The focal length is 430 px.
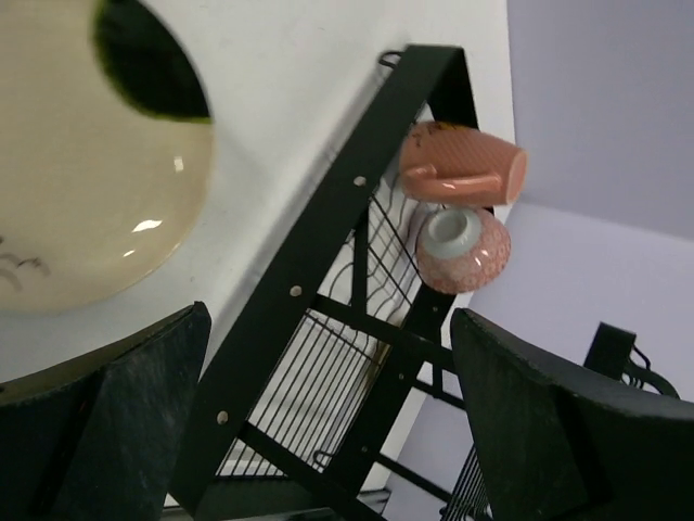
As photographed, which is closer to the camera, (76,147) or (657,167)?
(76,147)

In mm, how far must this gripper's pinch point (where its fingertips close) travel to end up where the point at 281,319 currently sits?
147

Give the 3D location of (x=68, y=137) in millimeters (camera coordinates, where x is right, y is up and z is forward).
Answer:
(-131, 59, 198)

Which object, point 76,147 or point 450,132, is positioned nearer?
point 76,147

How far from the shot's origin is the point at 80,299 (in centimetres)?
21.8

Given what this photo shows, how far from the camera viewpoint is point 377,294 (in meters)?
0.492

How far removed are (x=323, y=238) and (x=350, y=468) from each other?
1.070 feet

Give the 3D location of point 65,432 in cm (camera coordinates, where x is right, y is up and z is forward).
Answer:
(-4.9, -3.0, 7.4)

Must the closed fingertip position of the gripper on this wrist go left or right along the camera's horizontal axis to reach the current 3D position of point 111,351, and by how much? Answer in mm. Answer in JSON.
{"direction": "left", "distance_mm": 50}

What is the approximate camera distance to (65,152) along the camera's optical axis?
0.654 ft

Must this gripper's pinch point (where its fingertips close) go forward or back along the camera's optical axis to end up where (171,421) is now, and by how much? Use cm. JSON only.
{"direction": "back", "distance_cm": 3.2}

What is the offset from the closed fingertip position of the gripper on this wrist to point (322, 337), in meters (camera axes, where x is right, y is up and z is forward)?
(-0.018, -0.059, 0.291)

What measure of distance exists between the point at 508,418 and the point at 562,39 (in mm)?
669

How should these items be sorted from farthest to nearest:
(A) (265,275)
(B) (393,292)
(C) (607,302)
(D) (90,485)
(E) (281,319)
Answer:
1. (C) (607,302)
2. (B) (393,292)
3. (A) (265,275)
4. (E) (281,319)
5. (D) (90,485)

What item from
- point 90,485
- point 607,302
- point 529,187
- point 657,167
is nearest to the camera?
point 90,485

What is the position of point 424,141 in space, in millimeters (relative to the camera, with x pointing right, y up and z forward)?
(75, 115, 402)

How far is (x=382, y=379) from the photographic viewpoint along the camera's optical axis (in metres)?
0.533

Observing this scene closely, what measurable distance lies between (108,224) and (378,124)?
0.210 metres

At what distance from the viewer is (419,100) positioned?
331mm

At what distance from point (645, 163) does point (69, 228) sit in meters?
0.849

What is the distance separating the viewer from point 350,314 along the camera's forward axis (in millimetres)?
276

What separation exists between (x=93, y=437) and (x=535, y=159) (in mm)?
916

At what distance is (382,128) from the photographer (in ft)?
1.095

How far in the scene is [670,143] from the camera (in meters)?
0.668

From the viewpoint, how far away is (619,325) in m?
0.835

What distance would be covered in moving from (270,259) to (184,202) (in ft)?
0.340

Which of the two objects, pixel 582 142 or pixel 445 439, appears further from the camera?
pixel 445 439
